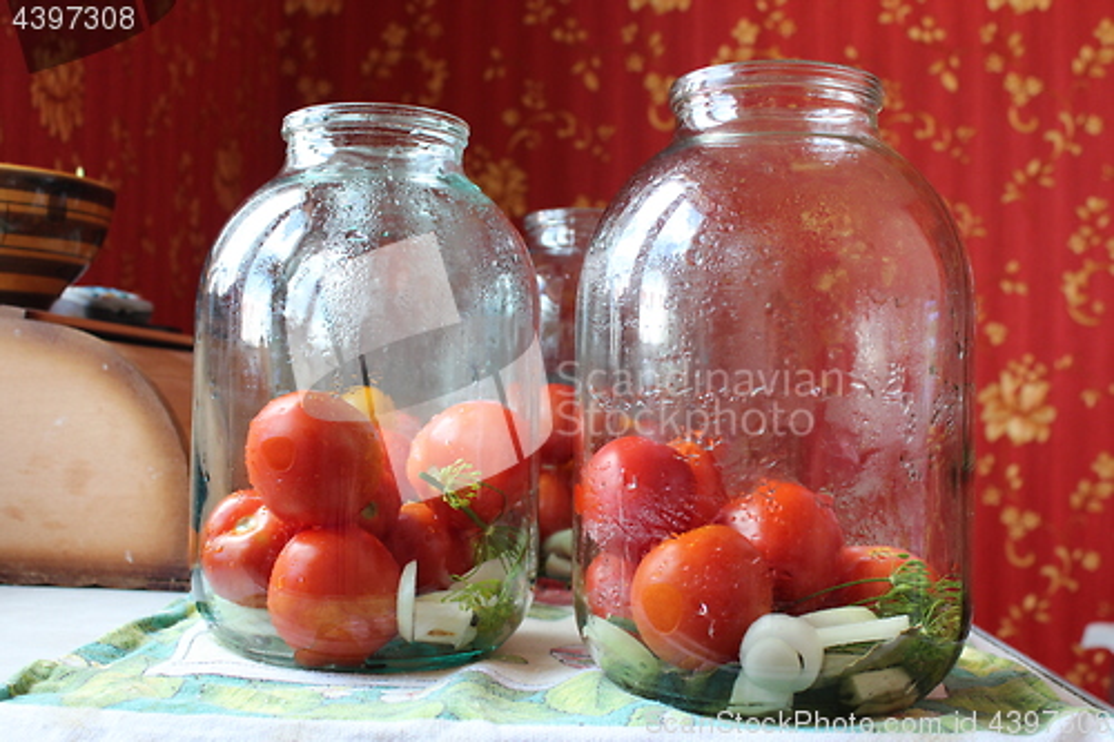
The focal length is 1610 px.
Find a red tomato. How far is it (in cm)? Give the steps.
Pixel: (321, 464)
Endpoints: (255, 417), (395, 515)
Span in the image = sqrt((395 - 255)^2 + (515 - 417)^2) = 171 px
Actual span: about 6.6 cm
Distance = focal length * actual span / span in the image = 1610 * 6.6 / 171 = 62.1 cm
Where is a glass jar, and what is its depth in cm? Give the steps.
Pixel: (774, 408)
Endpoints: (774, 711), (783, 61)
Span in the image = sqrt((783 - 774)^2 + (711 - 61)^2) = 650 px
Actual span: about 24.8 cm
Distance = focal length * actual span / span in the image = 1610 * 24.8 / 650 = 61.4 cm
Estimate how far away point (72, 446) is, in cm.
84.8
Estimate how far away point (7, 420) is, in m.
0.852
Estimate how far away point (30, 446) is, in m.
0.852
